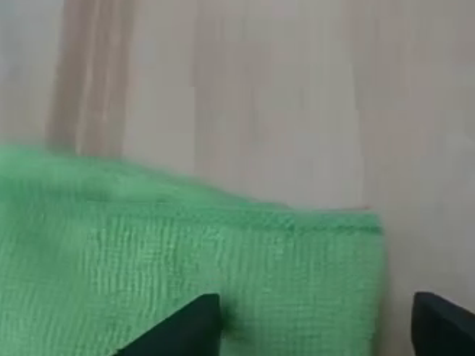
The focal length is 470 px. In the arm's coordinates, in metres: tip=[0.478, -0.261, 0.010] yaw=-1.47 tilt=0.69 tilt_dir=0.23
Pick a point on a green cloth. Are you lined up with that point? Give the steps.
Green cloth: pixel (0, 268)
Where the gripper would land if it went straight down: (320, 322)
Offset right in the picture ≈ -0.089 m
Offset up in the picture ≈ 0.017 m
Picture right, in the arm's axes = (cos(yaw), sin(yaw)) = (cos(-1.47), sin(-1.47)) = (0.101, -0.995)
Picture up, in the arm's axes = (-sin(yaw), cos(yaw)) = (0.995, 0.101)
Move = offset right * picture right + offset up * picture up = -0.089 * (0.101, -0.995) + 0.017 * (0.995, 0.101) = (0.008, 0.090) m
Target = tip + move = (0.478, -0.261) + (0.008, 0.090) = (0.486, -0.171) m
Distance to move = sqrt(0.008^2 + 0.090^2) = 0.090 m
Lined up (within 0.02 m)? 0.090 >= 0.02, so no
